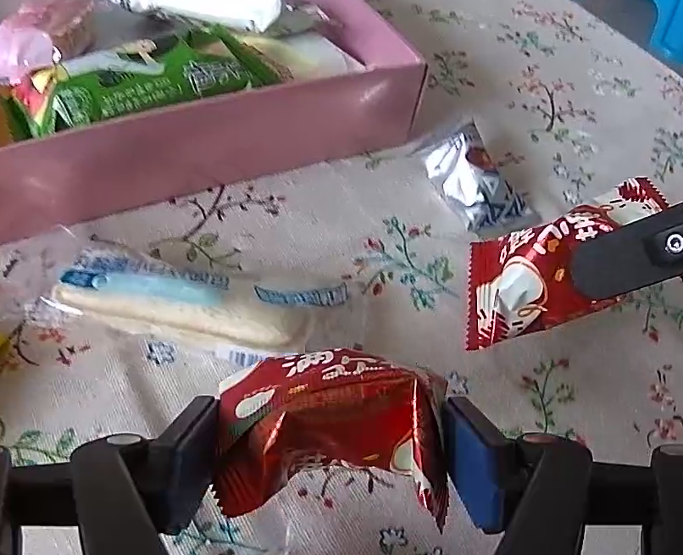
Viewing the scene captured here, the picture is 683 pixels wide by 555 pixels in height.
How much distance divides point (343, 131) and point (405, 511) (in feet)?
0.529

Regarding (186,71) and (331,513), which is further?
(186,71)

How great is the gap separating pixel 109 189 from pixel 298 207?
7.7 centimetres

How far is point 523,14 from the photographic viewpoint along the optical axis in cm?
41.3

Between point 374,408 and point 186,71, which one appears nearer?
point 374,408

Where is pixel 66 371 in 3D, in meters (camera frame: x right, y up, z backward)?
(-0.090, -0.031, -0.192)

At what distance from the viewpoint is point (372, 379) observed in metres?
0.132

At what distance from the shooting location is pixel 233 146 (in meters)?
0.246

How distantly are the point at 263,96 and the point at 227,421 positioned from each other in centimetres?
14.4

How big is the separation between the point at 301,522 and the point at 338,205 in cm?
13.4

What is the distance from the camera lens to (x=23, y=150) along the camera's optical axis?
0.196 m

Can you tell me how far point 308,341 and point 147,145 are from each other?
0.313 ft

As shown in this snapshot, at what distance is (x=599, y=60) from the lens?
0.387 m

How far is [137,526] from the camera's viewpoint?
74 millimetres

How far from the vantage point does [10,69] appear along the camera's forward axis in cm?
24.9

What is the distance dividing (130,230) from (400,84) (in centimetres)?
12.9

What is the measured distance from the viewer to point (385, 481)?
18.7 centimetres

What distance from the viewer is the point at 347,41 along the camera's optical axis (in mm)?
315

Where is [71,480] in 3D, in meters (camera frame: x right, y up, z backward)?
(-0.041, -0.031, -0.087)

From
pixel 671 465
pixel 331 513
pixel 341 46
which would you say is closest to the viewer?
pixel 671 465

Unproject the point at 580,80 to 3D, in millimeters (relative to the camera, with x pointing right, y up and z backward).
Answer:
(151, 124, -365)

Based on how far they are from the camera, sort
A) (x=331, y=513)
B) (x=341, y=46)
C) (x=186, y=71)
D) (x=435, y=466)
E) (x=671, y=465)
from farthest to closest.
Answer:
(x=341, y=46)
(x=186, y=71)
(x=331, y=513)
(x=435, y=466)
(x=671, y=465)
